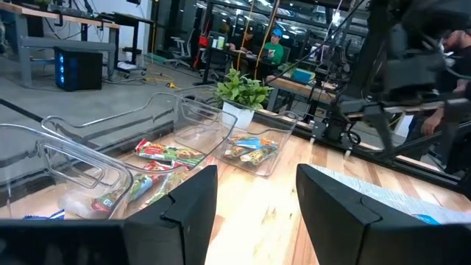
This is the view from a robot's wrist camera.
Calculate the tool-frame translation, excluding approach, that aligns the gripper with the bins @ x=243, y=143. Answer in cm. right by 0.2 centimetres, down by 14.8 centimetres
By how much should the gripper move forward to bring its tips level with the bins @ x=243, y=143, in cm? ~40.2 centimetres
